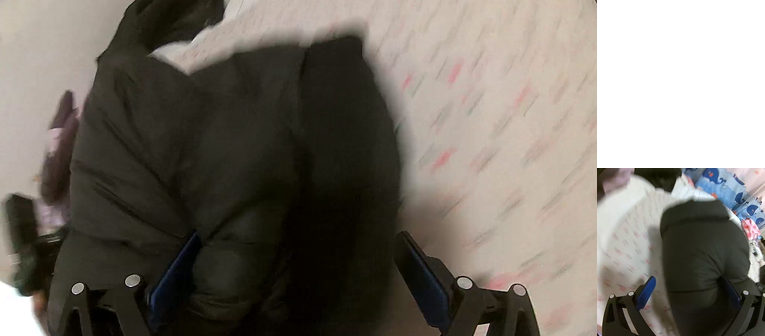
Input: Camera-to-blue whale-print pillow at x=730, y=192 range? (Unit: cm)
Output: 64.3 centimeters
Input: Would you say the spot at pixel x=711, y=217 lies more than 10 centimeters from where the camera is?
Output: yes
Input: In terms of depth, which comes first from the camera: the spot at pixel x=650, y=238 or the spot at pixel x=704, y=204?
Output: the spot at pixel x=704, y=204
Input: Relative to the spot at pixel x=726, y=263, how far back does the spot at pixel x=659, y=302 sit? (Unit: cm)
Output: 3.4 centimeters
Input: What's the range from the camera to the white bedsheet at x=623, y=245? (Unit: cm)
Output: 17.1 centimeters
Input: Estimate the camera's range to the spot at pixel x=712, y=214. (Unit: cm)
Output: 14.8 centimeters
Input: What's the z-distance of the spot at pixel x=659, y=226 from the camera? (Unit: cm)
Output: 27.1 centimeters
